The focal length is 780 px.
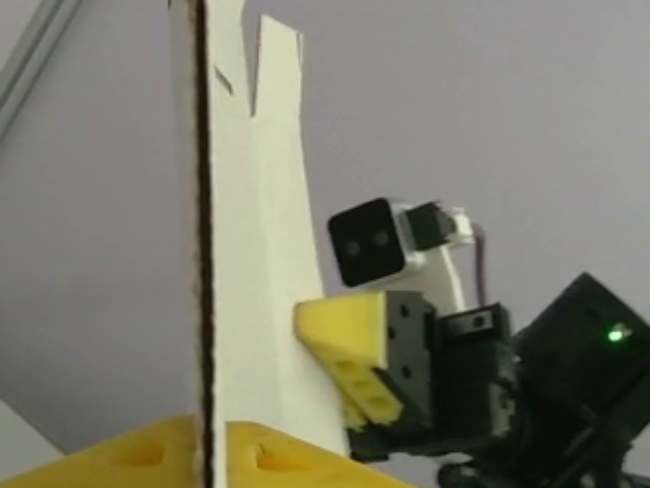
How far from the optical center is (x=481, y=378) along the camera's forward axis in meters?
0.338

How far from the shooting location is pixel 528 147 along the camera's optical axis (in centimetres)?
76.3

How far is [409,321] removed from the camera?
0.323m

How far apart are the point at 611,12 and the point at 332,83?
0.265m

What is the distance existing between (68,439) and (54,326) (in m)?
0.123

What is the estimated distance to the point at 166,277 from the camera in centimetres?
81.7

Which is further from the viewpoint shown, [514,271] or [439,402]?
[514,271]

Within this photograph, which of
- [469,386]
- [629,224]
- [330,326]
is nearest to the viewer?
[330,326]

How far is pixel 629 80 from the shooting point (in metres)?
0.745

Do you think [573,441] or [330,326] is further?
[573,441]

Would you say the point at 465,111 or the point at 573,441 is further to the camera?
the point at 465,111

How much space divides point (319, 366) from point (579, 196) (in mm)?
515

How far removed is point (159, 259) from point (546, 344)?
51.7cm

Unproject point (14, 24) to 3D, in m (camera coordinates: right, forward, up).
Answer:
(-0.342, 0.802, 0.242)

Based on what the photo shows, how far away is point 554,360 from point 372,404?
10.5cm

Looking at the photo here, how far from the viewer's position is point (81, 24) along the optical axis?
826 mm

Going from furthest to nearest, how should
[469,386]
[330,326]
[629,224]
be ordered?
[629,224]
[469,386]
[330,326]

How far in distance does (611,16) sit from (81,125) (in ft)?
1.787

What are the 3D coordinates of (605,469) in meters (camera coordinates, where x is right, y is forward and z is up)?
(0.119, 0.366, -0.096)

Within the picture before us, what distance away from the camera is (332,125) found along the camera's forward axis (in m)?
0.792

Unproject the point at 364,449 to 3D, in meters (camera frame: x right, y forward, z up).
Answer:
(0.015, 0.330, -0.083)

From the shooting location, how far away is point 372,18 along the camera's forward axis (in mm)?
778

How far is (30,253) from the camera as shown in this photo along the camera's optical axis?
0.840 m
